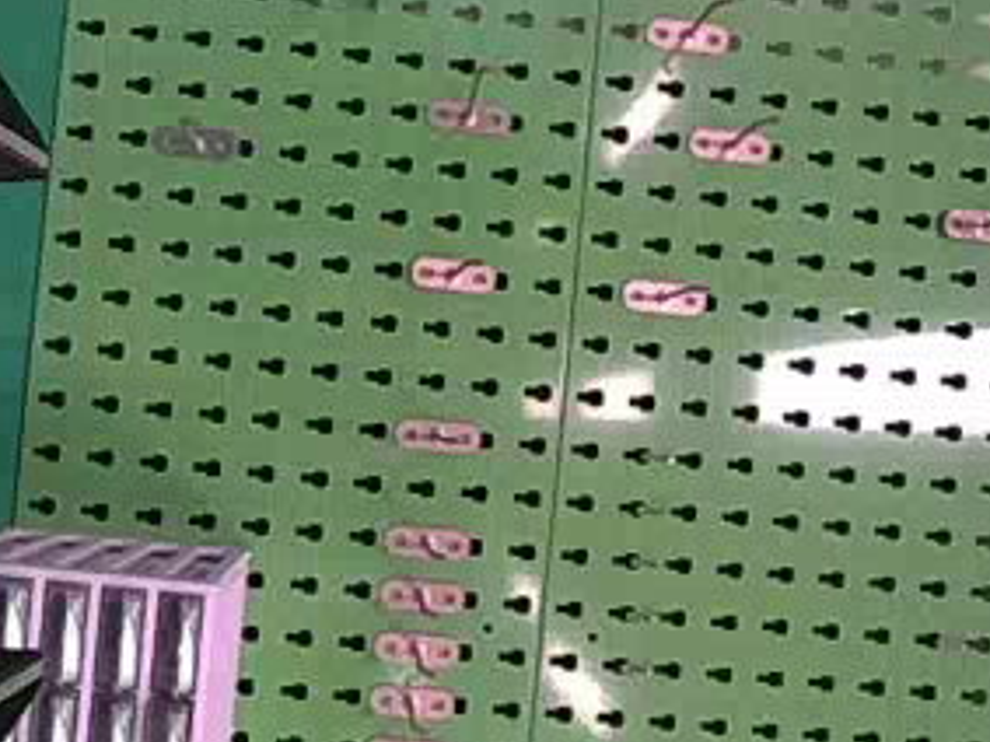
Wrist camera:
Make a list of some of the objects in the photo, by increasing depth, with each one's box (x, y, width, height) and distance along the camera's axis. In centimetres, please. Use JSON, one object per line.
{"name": "pink pegboard hook", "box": [409, 256, 91, 38], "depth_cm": 69.5}
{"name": "pink pegboard hook", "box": [374, 630, 88, 46], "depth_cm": 69.6}
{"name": "pink pegboard hook", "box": [430, 66, 84, 70], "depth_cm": 69.7}
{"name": "pink pegboard hook", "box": [371, 682, 87, 46], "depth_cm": 69.7}
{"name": "pink pegboard hook", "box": [385, 525, 91, 35], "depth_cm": 69.8}
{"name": "pink pegboard hook", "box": [378, 578, 91, 38], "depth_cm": 69.8}
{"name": "pink pegboard hook", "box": [647, 18, 91, 38], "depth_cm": 70.1}
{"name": "pink pegboard hook", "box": [395, 420, 91, 35], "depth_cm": 70.2}
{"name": "pink pegboard hook", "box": [623, 280, 87, 38], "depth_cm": 70.2}
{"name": "pink pegboard hook", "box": [689, 119, 88, 49], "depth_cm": 70.3}

